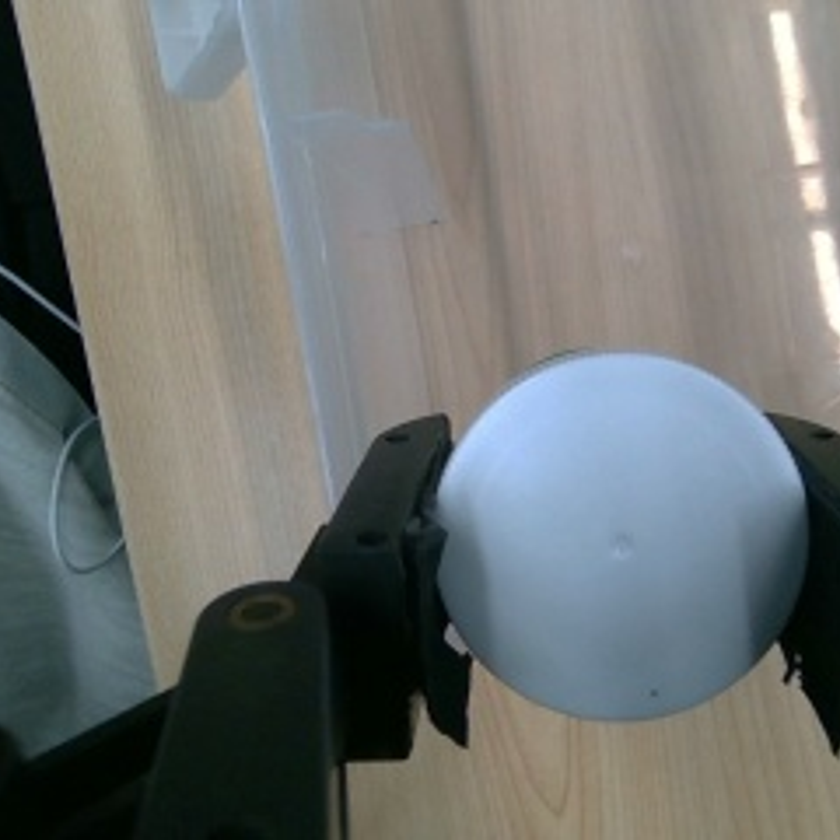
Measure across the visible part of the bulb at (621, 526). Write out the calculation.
Physical span ≈ 4.1 cm
Endpoints: (621, 355), (621, 719)
Apparent span = 719 - 355 = 364 px
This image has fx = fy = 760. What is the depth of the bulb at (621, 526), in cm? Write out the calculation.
Depth = focal length · physical span / apparent span = 760 · 4.1 / 364 = 8.6 cm
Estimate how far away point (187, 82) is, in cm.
17.0
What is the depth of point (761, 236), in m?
0.232
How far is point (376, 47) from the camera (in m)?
0.226
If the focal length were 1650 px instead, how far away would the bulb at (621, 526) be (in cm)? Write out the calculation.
Depth = focal length · physical span / apparent span = 1650 · 4.1 / 364 = 18.6 cm
